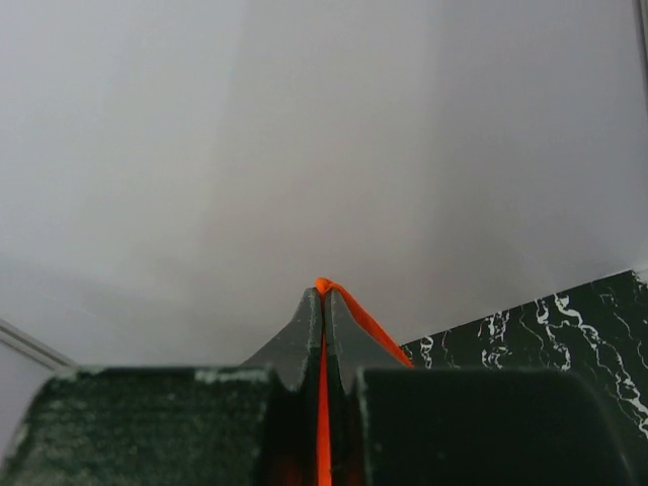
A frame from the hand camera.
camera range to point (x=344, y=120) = 21in
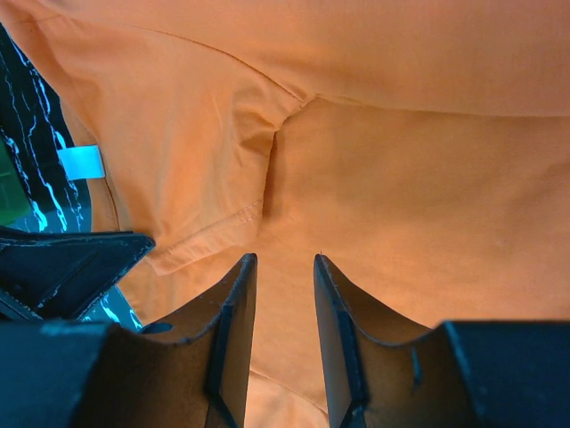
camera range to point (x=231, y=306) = 4in
